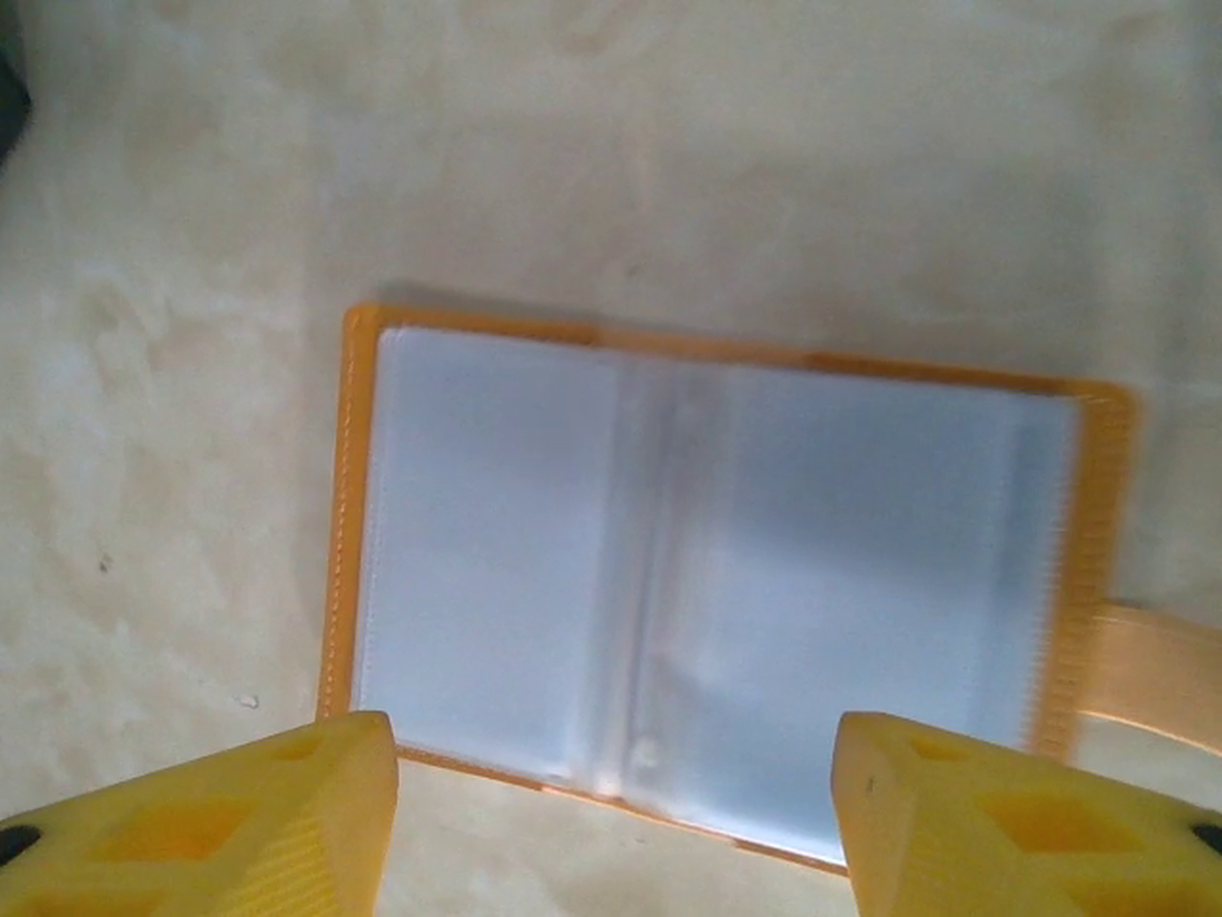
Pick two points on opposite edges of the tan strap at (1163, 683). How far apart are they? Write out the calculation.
Physical size ≈ 2.1 cm
Edges: (1149, 731), (1182, 621)
Apparent size = √((1182 - 1149)² + (731 - 621)²) = 115 px
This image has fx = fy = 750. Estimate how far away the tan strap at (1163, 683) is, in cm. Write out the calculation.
Distance from the camera = focal length · physical size / apparent size = 750 · 2.1 / 115 = 13.7 cm
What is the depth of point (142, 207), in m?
0.19
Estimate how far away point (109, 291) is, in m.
0.20
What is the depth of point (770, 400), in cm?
14.7
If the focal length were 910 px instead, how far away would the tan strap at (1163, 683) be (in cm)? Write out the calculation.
Distance from the camera = focal length · physical size / apparent size = 910 · 2.1 / 115 = 16.6 cm
